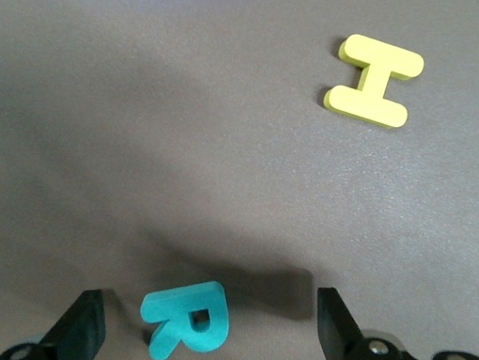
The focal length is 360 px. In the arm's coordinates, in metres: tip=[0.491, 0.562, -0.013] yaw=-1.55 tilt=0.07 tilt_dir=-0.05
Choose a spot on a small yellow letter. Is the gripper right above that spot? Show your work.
Small yellow letter: pixel (384, 60)
Going straight down, the gripper lands at: (211, 293)
Error right in the picture ≈ 0.069 m
Error up in the picture ≈ 0.100 m
Picture right, in the arm's axes = (cos(yaw), sin(yaw)) = (cos(-1.55), sin(-1.55)) = (0.021, -1.000)
Picture up, in the arm's axes = (-sin(yaw), cos(yaw)) = (1.000, 0.021)
Move = error right * picture right + error up * picture up = 0.069 * (0.021, -1.000) + 0.100 * (1.000, 0.021) = (0.101, -0.067) m
Target = tip + move = (0.491, 0.562) + (0.101, -0.067) = (0.592, 0.495) m
Distance to move = sqrt(0.101^2 + (-0.067)^2) = 0.121 m
Lined up (within 0.02 m)? 0.121 >= 0.02, so no
